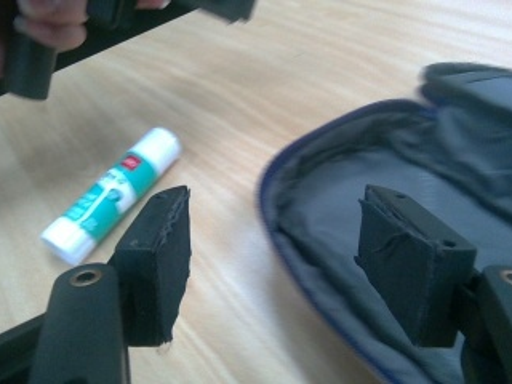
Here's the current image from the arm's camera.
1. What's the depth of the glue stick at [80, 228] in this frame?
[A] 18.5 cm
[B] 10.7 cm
A
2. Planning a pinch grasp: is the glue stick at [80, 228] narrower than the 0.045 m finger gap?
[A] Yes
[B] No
A
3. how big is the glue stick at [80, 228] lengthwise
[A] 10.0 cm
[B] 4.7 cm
A
